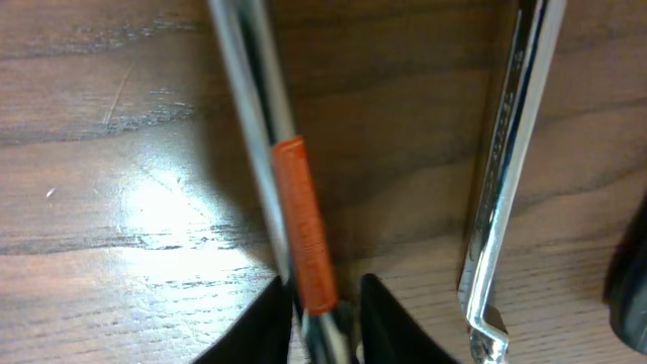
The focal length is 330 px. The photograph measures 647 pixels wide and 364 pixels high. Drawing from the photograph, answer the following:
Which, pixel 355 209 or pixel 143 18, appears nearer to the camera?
pixel 143 18

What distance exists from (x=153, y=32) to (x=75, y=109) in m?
0.025

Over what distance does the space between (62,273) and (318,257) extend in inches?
2.88

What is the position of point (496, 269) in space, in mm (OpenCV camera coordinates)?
(60, 30, 110)

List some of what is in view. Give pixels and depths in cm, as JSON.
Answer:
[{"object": "orange-sleeved rod", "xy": [304, 243], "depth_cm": 7.5}, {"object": "steel bar", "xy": [511, 152], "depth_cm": 8.3}]

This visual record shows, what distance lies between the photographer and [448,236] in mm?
102

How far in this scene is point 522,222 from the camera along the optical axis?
0.103 m

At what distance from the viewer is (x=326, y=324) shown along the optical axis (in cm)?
8.0

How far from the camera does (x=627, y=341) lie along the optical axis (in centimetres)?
11.5

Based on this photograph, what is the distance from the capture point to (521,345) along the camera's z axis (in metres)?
0.130

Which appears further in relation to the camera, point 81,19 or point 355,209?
point 355,209

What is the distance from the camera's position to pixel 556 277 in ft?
0.379

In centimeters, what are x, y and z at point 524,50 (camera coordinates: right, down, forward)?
(4.7, -3.0, 7.5)

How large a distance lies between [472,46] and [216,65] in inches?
2.35

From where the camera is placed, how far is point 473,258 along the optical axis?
101mm

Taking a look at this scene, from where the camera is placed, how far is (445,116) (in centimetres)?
8.4

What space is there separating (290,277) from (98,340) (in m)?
0.070

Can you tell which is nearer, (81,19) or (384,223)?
(81,19)
